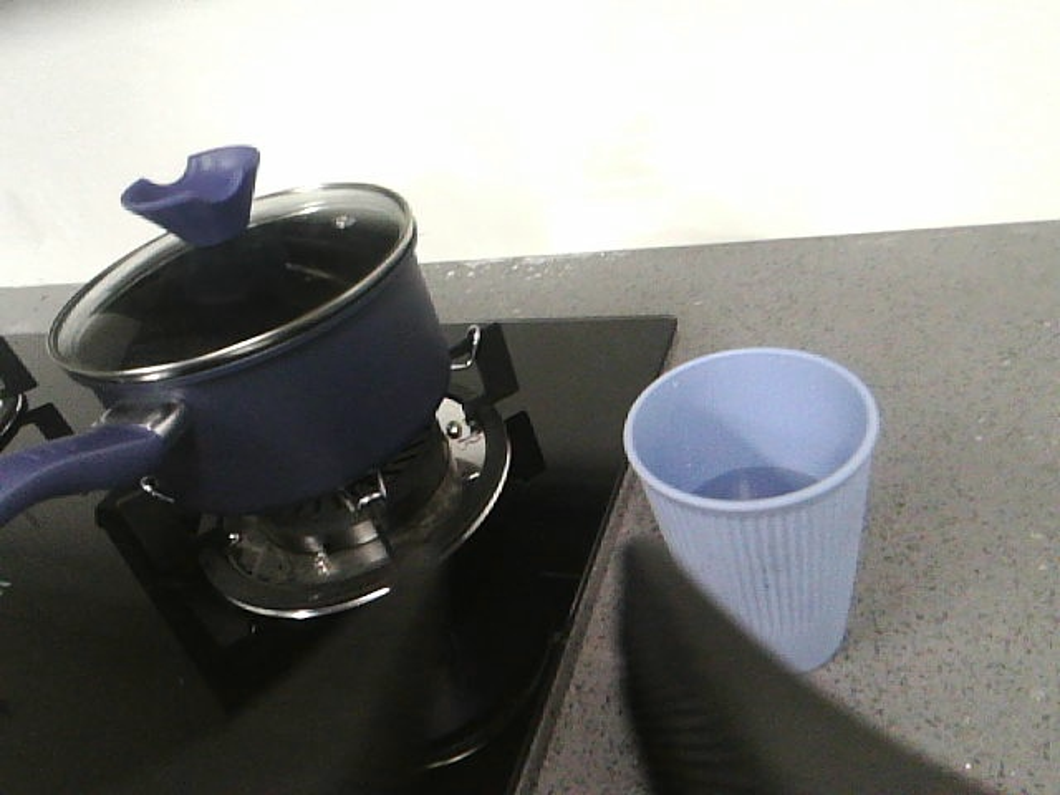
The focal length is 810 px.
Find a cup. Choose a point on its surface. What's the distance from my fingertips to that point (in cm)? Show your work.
Where the fingertips would meet: pixel (541, 600), depth ~ 11.7 cm
Cup: pixel (749, 443), depth ~ 31.3 cm
Forward = object depth - fingertip depth = 31.3 - 11.7 = 19.6 cm
Right of the fingertips ~ 8.1 cm
Down from the fingertips ~ -0.8 cm
Distance = sqrt(forward**2 + right**2 + down**2) = sqrt(19.6**2 + 8.1**2 + (-0.8)**2) = 21.2 cm
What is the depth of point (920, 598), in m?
0.324
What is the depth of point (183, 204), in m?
0.342
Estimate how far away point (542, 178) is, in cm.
60.0
